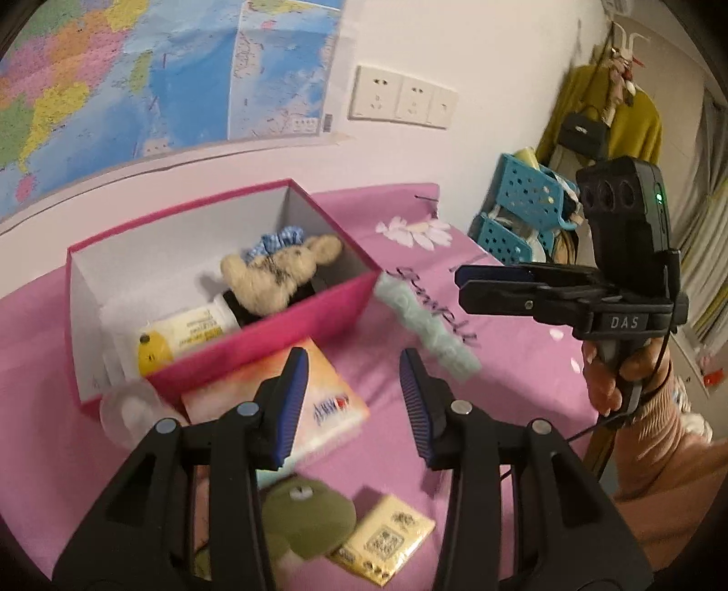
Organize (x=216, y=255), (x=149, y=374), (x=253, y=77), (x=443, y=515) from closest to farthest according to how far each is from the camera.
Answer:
1. (x=149, y=374)
2. (x=443, y=515)
3. (x=253, y=77)
4. (x=216, y=255)

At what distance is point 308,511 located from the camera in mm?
137

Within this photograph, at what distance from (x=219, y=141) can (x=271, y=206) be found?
11.0cm

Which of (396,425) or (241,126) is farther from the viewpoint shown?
(241,126)

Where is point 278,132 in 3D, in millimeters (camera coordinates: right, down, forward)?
(-97, -200, 317)

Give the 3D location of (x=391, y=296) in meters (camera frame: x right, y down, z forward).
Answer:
(0.049, 0.012, 0.361)

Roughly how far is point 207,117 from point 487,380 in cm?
45.0

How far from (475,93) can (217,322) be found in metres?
0.639

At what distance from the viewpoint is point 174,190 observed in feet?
0.917

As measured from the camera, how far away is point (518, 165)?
0.671 m

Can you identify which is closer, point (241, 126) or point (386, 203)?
point (241, 126)

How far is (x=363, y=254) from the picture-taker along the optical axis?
26.8 centimetres

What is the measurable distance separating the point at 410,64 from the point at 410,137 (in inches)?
5.70

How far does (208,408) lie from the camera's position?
6.66 inches

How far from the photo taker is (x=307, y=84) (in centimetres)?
28.9

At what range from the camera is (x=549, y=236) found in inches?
35.36

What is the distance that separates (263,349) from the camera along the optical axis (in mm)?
209

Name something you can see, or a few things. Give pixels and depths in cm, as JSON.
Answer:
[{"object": "blue checked scrunchie", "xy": [273, 240], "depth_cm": 30.0}, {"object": "green plush toy", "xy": [305, 518], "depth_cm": 13.2}, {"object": "plush rabbit", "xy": [278, 275], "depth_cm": 25.0}, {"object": "pink box", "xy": [255, 339], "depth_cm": 19.3}]
